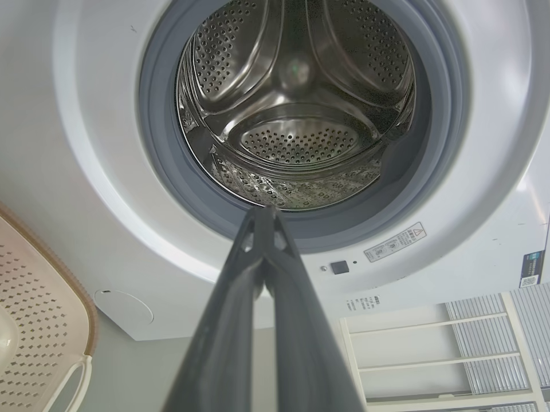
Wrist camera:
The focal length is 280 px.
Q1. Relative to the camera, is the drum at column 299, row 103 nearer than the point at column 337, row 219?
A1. Nope.

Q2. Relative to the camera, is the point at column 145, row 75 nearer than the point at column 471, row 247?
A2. Yep.

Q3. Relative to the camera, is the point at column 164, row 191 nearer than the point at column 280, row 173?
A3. Yep.

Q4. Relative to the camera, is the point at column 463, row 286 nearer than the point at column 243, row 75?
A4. Yep.

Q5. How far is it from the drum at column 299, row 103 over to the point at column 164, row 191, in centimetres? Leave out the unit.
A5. 41.7

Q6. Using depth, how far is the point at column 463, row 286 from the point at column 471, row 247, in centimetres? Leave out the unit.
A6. 7.4

